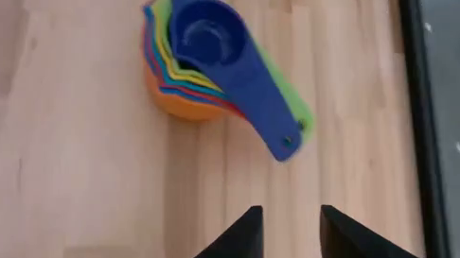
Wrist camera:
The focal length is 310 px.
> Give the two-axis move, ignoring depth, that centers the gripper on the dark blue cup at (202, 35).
Left by 5.6 cm, up by 6.6 cm.
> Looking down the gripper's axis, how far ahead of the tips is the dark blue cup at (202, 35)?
Around 13.9 cm.
